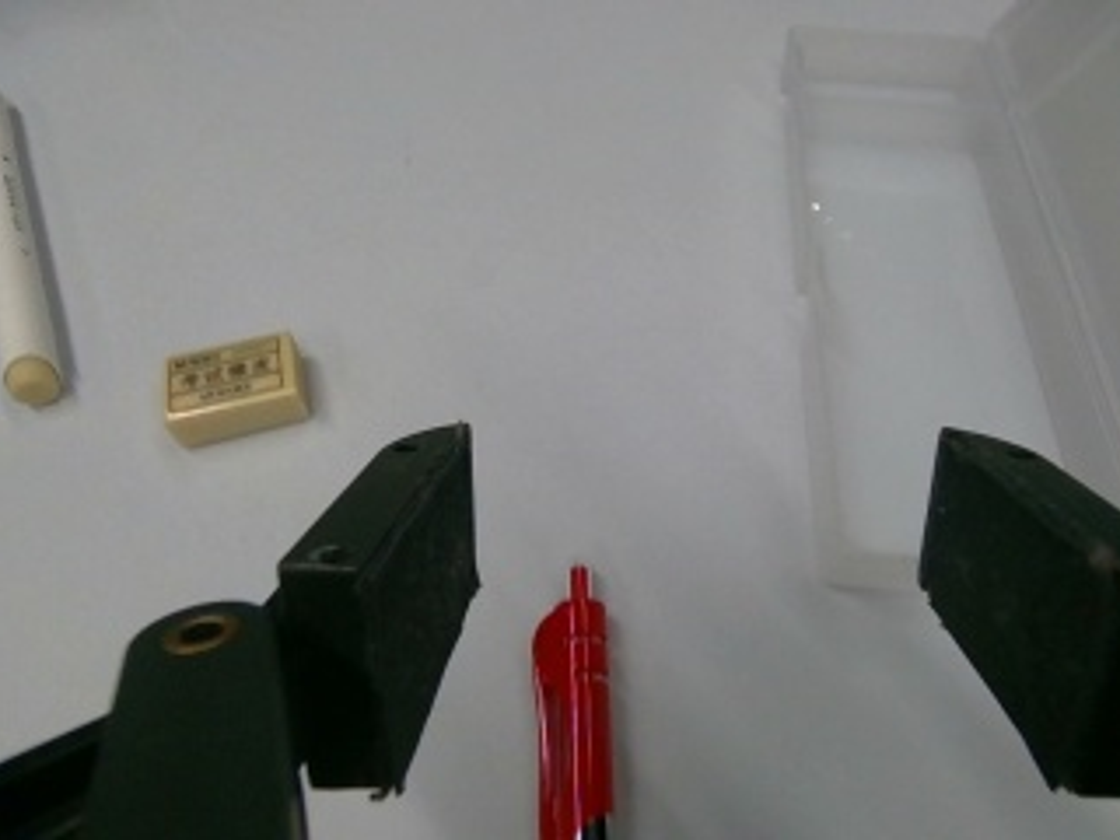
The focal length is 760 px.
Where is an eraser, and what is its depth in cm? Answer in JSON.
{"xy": [232, 383], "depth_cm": 19.3}
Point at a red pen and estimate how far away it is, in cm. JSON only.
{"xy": [572, 691], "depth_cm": 15.5}
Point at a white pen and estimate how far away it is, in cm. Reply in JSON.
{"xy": [26, 341], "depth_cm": 20.0}
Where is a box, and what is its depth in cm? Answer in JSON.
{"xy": [1083, 176], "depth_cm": 24.4}
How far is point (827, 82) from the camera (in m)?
0.29
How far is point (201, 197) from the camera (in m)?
0.25
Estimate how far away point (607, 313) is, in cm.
22.4
